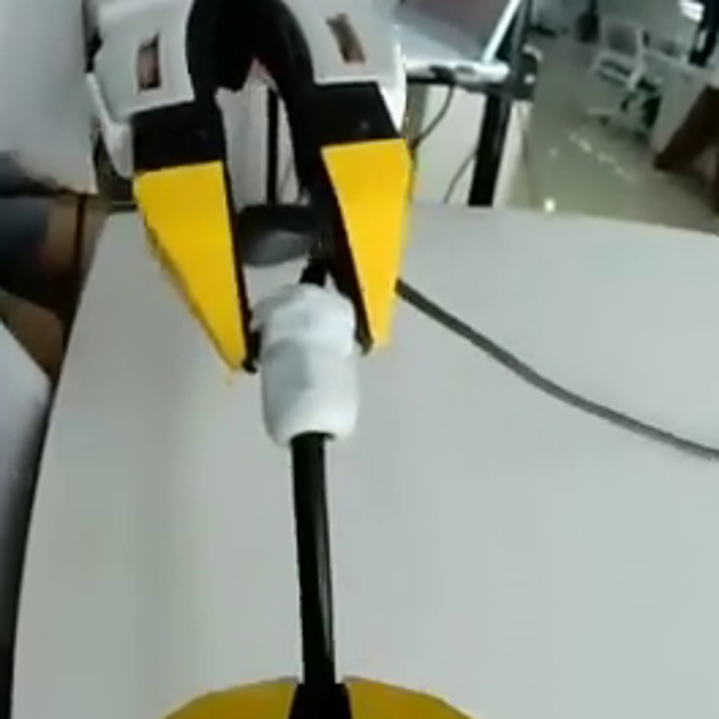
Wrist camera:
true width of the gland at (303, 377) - 21 mm
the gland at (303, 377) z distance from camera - 112 mm
